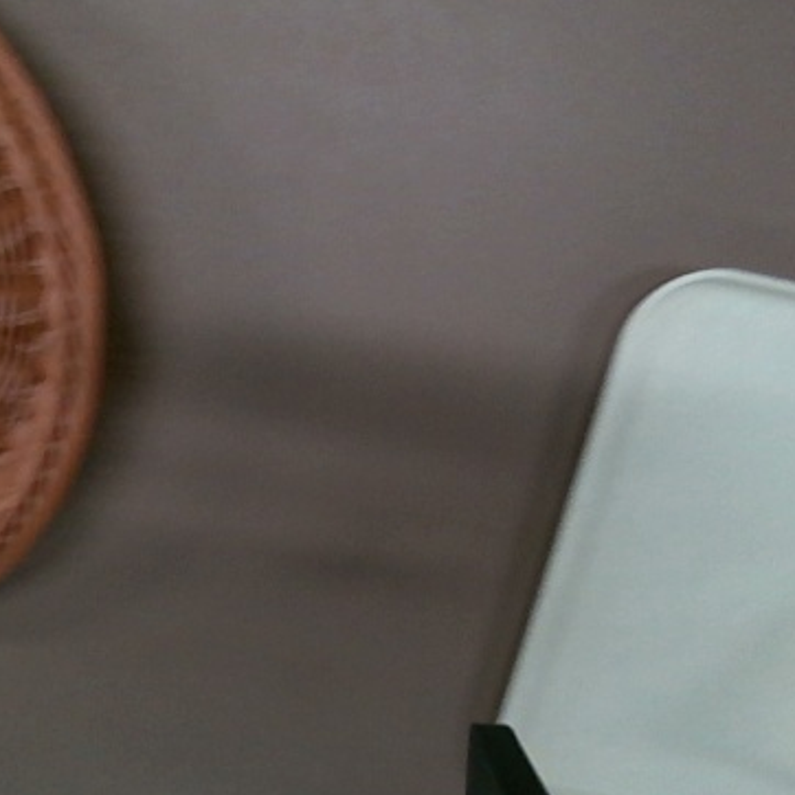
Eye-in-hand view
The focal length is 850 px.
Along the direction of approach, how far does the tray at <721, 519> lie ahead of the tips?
7.6 in

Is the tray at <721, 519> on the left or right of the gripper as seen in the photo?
right

